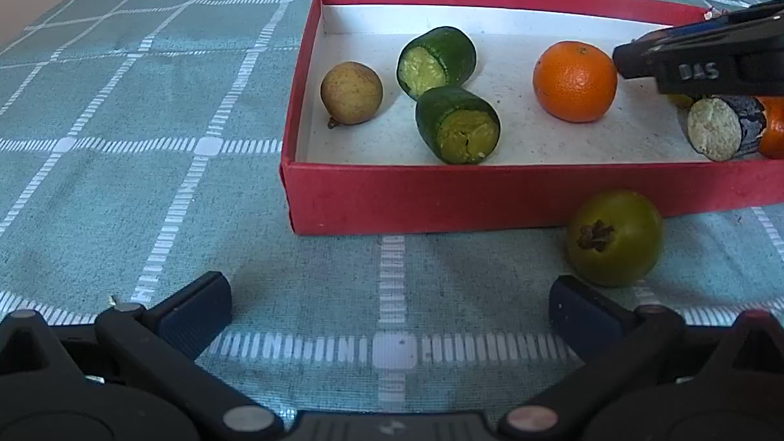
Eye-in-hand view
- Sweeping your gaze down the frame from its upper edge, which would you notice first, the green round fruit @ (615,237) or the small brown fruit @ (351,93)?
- The small brown fruit
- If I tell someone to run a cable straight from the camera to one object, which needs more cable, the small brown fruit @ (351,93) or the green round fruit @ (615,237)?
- The small brown fruit
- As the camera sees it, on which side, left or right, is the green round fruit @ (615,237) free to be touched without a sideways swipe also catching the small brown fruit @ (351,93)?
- Right
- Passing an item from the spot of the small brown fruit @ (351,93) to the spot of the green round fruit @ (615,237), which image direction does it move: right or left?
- Right
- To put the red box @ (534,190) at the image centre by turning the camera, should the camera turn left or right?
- Right
